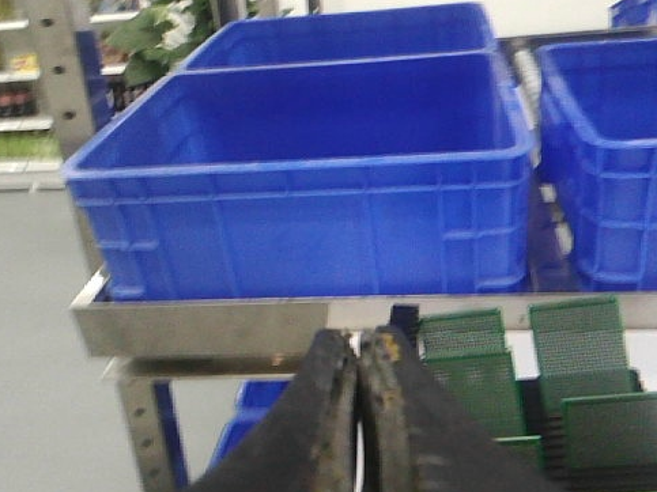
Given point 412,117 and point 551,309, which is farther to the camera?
point 412,117

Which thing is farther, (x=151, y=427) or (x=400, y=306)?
(x=151, y=427)

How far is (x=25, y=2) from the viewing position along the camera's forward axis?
700 mm

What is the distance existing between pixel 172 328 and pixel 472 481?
0.64m

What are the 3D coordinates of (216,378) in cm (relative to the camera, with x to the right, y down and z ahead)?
(-11.7, 13.9, 71.4)

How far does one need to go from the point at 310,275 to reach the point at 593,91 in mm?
440

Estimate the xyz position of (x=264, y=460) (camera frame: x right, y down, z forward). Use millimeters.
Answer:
(-7, 23, 75)

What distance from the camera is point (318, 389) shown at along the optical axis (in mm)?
95

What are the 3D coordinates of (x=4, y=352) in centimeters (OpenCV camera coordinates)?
(-109.3, 35.9, 233.6)

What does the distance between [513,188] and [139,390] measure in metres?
0.57

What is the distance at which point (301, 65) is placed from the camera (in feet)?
2.81

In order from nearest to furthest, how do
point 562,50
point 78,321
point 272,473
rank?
1. point 272,473
2. point 78,321
3. point 562,50

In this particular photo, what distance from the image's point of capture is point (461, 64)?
82.3 cm

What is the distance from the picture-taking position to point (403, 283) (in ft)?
2.08

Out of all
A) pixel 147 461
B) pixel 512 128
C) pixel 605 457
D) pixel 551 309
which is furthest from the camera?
pixel 147 461

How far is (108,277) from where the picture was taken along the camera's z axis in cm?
73.0

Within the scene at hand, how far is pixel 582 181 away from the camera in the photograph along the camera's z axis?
0.58m

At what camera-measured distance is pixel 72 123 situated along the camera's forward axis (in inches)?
29.39

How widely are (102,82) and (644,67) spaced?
641 mm

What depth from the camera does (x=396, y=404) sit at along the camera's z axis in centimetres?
9.0

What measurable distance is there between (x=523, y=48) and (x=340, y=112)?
2.403ft

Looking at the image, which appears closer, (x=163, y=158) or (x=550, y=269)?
(x=550, y=269)

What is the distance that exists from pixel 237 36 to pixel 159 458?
27.30 inches
